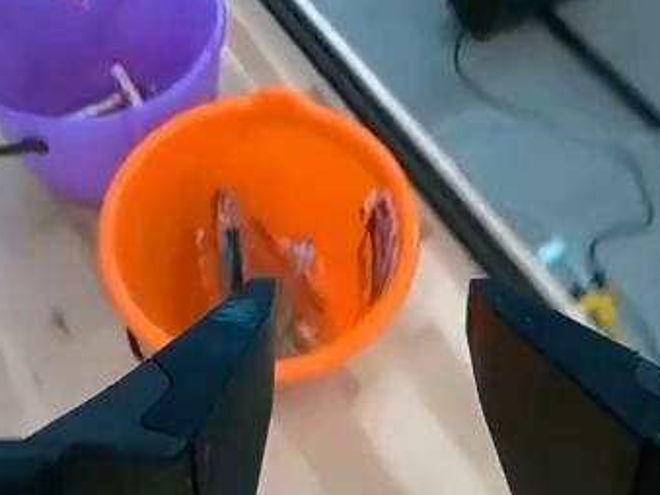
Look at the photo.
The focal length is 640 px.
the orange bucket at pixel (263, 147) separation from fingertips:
0.29 meters
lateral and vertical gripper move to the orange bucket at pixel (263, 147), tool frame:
0.05 meters to the left, then 0.05 meters down
